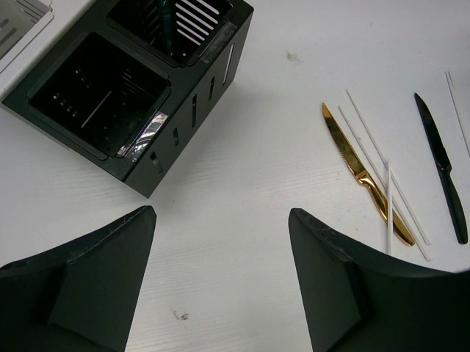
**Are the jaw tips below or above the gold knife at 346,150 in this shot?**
below

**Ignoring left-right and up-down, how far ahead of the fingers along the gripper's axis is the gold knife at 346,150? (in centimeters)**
18.7

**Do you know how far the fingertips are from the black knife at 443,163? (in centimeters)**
38.3

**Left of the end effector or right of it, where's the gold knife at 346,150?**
right

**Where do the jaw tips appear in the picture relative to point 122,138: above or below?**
below

